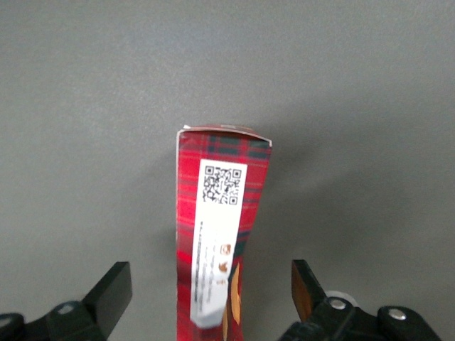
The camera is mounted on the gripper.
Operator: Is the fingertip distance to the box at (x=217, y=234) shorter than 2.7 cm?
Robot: no
